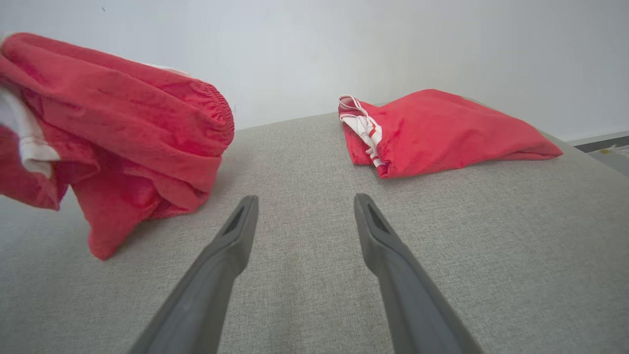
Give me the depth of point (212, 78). around 52.9 centimetres
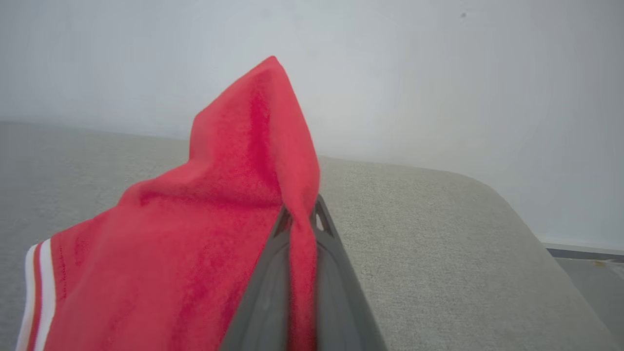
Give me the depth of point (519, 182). around 52.2 centimetres
